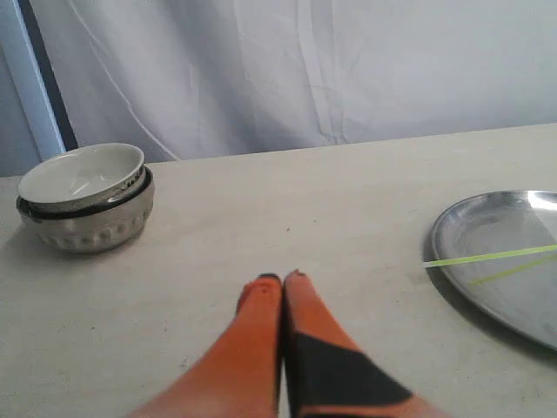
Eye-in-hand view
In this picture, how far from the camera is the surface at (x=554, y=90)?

74.3 centimetres.

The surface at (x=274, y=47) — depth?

67.5 centimetres.

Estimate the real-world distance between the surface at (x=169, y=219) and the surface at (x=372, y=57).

41.6 centimetres.

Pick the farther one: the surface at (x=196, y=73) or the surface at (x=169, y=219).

The surface at (x=196, y=73).

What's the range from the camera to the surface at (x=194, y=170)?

65.2 centimetres.

